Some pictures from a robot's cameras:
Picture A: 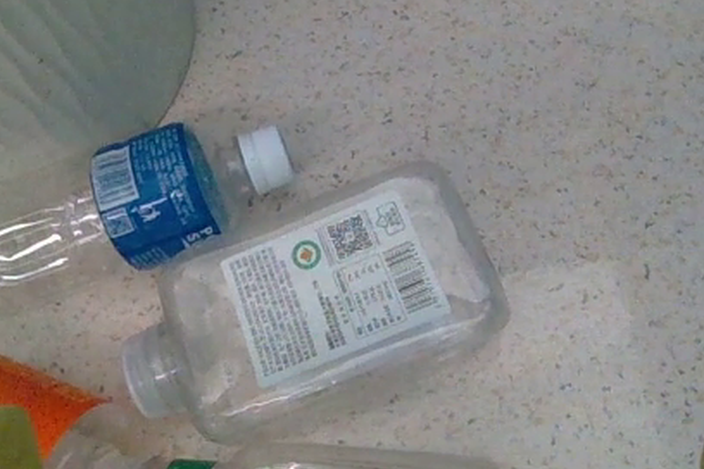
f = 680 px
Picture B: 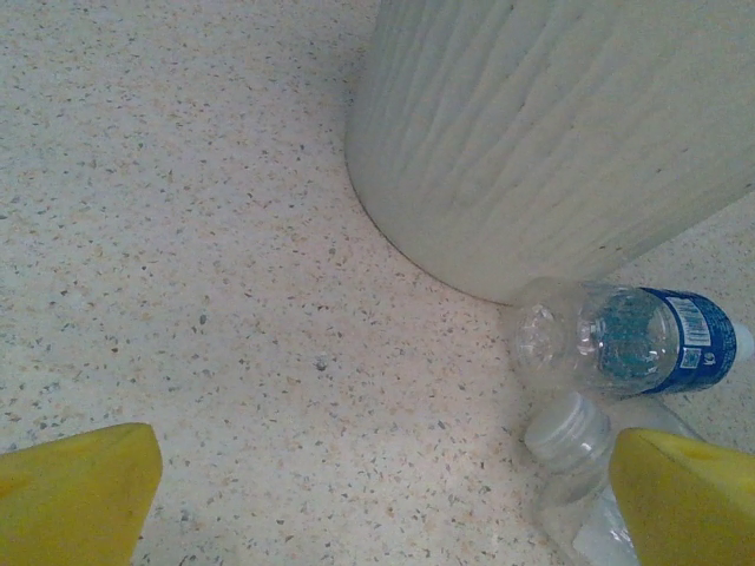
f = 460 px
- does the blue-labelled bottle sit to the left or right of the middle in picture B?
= right
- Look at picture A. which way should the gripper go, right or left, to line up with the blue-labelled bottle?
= left
